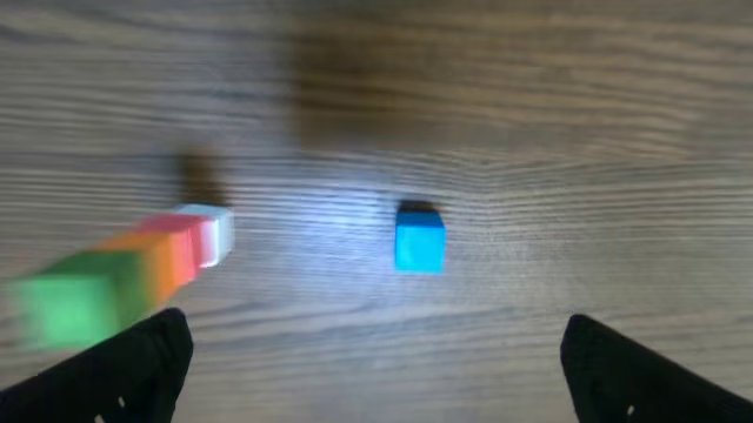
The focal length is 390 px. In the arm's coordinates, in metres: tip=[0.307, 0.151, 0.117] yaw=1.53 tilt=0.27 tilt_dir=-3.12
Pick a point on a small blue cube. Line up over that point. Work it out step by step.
Small blue cube: at (419, 228)
Where the gripper would land: (382, 216)
Gap right in the picture ≈ 0.020 m
Gap up in the picture ≈ 0.000 m
Picture right, in the arm's axes = (cos(yaw), sin(yaw)) = (cos(1.53), sin(1.53)) = (0.041, 0.999)
Picture up, in the arm's axes = (-sin(yaw), cos(yaw)) = (-0.999, 0.041)
Move = gap right × picture right + gap up × picture up = 0.020 × (0.041, 0.999) + 0.000 × (-0.999, 0.041) = (0.001, 0.020) m
Goal = tip + move = (0.307, 0.151) + (0.001, 0.020) = (0.308, 0.171) m
Distance to move = √(0.001² + 0.020²) = 0.02002 m
Lined up already (within 0.02 m)? 0.02002 ≥ 0.02, so no
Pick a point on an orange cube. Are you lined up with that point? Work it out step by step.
Orange cube: at (153, 244)
Where the gripper would land: (382, 216)
Gap right in the picture ≈ -0.093 m
Gap up in the picture ≈ 0.002 m
Picture right, in the arm's axes = (cos(yaw), sin(yaw)) = (cos(1.53), sin(1.53)) = (0.041, 0.999)
Picture up, in the arm's axes = (-sin(yaw), cos(yaw)) = (-0.999, 0.041)
Move = gap right × picture right + gap up × picture up = -0.093 × (0.041, 0.999) + 0.002 × (-0.999, 0.041) = (-0.006, -0.093) m
Goal = tip + move = (0.307, 0.151) + (-0.006, -0.093) = (0.301, 0.058) m
Distance to move = √((-0.006)² + (-0.093)²) = 0.093 m
Lined up (within 0.02 m)? 0.093 ≥ 0.02, so no
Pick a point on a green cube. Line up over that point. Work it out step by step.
Green cube: at (85, 300)
Where the gripper would land: (382, 216)
Gap right in the picture ≈ -0.097 m
Gap up in the picture ≈ -0.006 m
Picture right, in the arm's axes = (cos(yaw), sin(yaw)) = (cos(1.53), sin(1.53)) = (0.041, 0.999)
Picture up, in the arm's axes = (-sin(yaw), cos(yaw)) = (-0.999, 0.041)
Move = gap right × picture right + gap up × picture up = -0.097 × (0.041, 0.999) + (-0.006) × (-0.999, 0.041) = (0.002, -0.097) m
Goal = tip + move = (0.307, 0.151) + (0.002, -0.097) = (0.309, 0.054) m
Distance to move = √(0.002² + (-0.097)²) = 0.097 m
Lined up already (within 0.02 m)? 0.097 ≥ 0.02, so no
